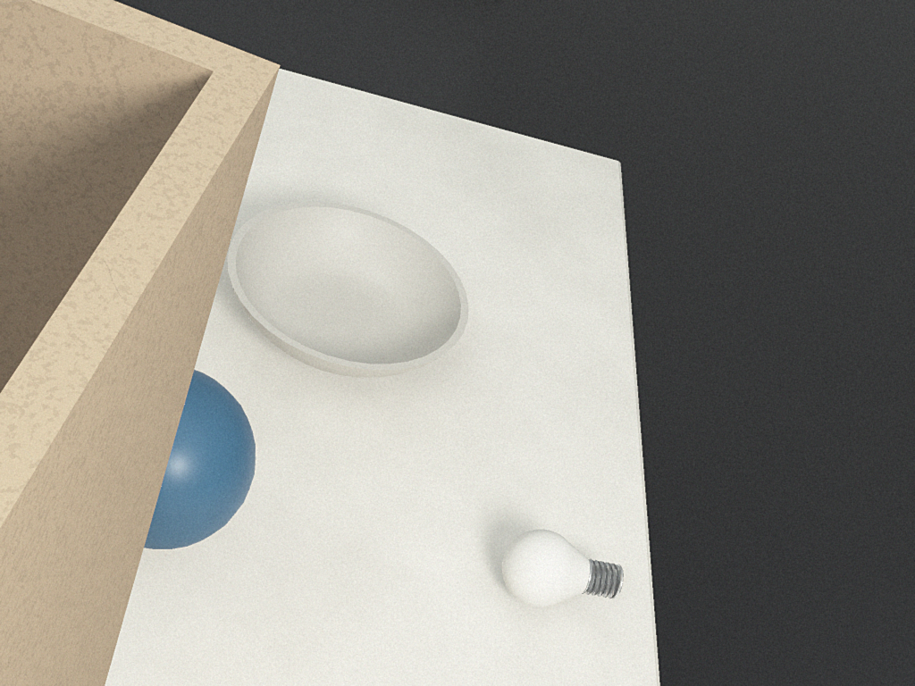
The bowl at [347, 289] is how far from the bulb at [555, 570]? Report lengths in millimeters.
155
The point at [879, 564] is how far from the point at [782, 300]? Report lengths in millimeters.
393
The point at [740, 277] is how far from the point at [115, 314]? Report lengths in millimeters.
1786
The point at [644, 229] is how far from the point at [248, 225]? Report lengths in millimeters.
1442
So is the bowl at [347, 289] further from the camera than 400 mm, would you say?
yes
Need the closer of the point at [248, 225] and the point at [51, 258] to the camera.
point at [51, 258]
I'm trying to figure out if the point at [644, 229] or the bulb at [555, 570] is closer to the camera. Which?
bulb at [555, 570]
